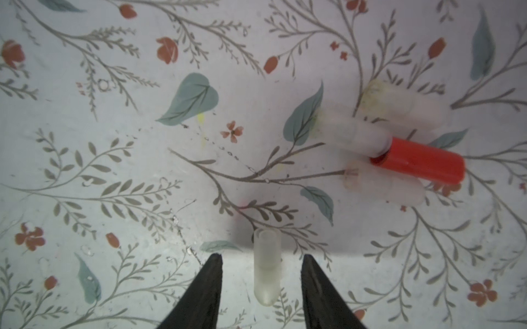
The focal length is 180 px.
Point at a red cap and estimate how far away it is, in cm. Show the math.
Position in the image: (419, 161)
Edges: (387, 151), (465, 173)
Size in pixels = √((465 - 387)² + (173 - 151)²) = 81 px
True size ≈ 3.9 cm
Depth = focal length · true size / size in pixels = 180 · 3.9 / 81 = 8.7 cm
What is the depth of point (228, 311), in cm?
11.7
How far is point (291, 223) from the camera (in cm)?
10.8
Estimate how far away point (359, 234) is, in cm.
10.9
